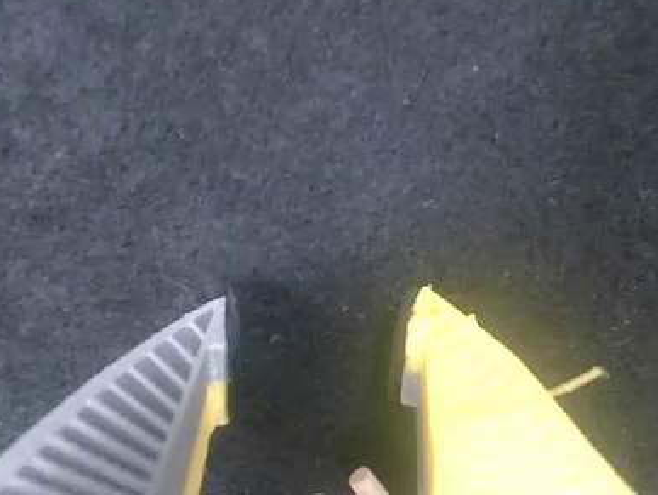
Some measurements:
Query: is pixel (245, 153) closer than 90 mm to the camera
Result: nope
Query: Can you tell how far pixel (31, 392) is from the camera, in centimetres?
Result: Seen from the camera, pixel (31, 392) lies at a depth of 12.5 cm.
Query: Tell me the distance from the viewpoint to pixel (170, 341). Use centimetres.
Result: In camera coordinates, pixel (170, 341) has a depth of 10.6 cm.
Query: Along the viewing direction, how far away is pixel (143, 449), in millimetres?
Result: The camera sees pixel (143, 449) at a depth of 88 mm.
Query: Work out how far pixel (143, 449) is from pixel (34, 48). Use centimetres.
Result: A string stretched from pixel (143, 449) to pixel (34, 48) would measure 5.9 cm.
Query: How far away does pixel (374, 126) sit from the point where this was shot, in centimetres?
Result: The camera is separated from pixel (374, 126) by 11.8 cm.
